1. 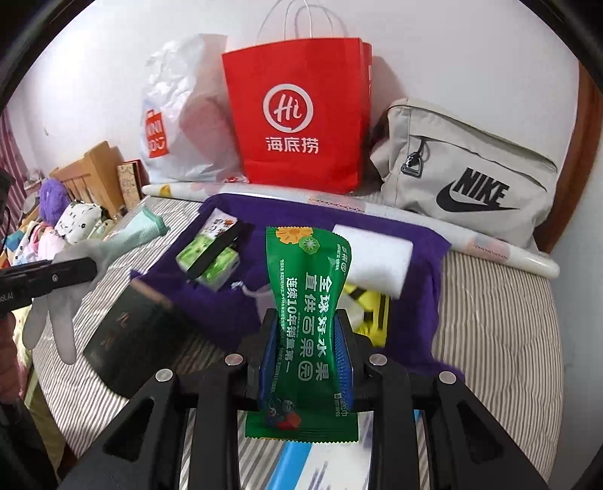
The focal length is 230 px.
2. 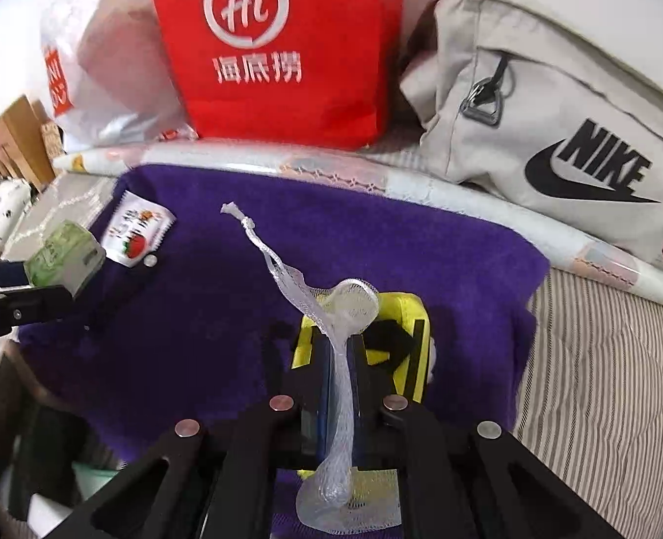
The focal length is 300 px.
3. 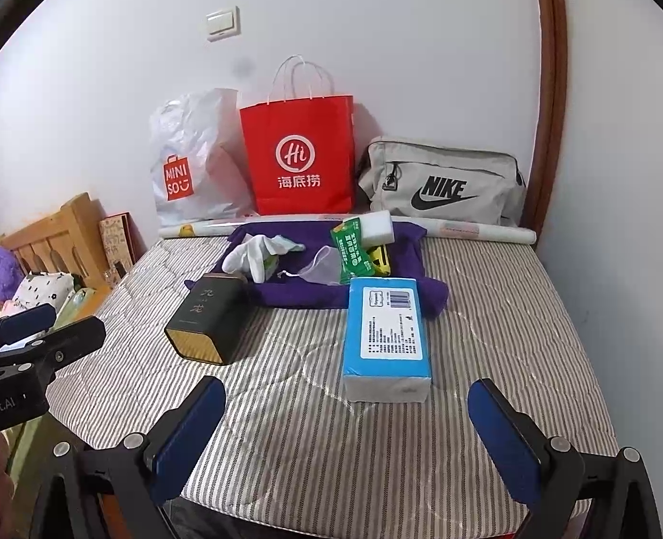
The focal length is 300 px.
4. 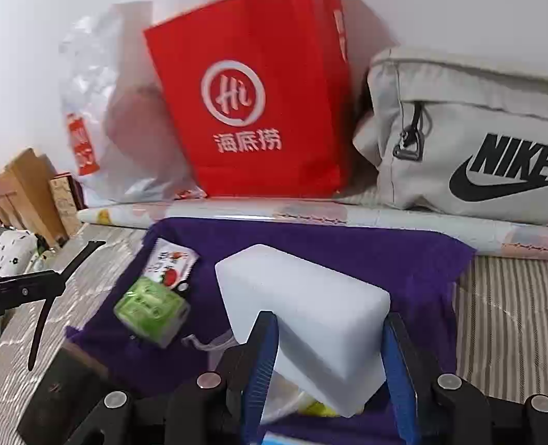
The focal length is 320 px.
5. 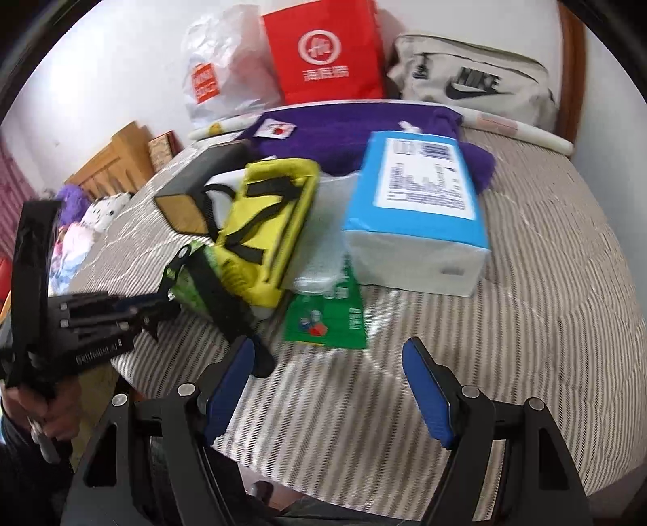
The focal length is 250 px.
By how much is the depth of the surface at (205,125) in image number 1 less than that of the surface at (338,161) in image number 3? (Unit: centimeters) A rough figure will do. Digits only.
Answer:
24
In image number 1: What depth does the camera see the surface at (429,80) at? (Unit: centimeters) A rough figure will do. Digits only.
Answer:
28
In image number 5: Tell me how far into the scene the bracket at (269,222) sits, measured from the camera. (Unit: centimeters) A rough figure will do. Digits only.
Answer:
16
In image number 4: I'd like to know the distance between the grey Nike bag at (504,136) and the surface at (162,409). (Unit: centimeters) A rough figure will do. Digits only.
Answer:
33
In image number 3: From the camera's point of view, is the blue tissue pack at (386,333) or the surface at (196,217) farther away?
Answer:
surface at (196,217)
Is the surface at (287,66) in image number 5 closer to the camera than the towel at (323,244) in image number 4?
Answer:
No.
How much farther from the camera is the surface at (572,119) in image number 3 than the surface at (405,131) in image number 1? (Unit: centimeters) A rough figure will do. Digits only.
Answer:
16
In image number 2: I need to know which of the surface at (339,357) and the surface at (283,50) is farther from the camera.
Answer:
surface at (283,50)
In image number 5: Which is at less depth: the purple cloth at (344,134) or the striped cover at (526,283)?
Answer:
striped cover
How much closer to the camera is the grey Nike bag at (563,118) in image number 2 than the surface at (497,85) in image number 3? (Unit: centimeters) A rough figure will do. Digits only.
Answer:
38
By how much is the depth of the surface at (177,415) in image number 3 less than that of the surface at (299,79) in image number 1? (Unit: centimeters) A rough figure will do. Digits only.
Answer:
19
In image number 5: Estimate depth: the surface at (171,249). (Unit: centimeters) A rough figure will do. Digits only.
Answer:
26
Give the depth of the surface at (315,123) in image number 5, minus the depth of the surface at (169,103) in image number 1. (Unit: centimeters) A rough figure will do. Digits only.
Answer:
10
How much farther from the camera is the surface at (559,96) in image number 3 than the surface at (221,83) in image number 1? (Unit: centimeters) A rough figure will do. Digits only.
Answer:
13
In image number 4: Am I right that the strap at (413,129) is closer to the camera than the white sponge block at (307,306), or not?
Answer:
No.
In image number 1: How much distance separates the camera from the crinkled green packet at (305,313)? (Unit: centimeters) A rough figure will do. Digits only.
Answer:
11
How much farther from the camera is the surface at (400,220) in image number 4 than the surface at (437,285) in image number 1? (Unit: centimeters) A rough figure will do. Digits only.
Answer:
7
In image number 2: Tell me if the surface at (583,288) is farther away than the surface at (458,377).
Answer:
Yes.
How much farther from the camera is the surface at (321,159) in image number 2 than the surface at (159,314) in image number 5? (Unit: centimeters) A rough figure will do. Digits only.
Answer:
6
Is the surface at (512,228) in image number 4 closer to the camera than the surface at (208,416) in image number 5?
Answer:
No.
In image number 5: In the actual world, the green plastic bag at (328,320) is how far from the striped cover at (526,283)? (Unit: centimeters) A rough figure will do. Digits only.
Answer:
17
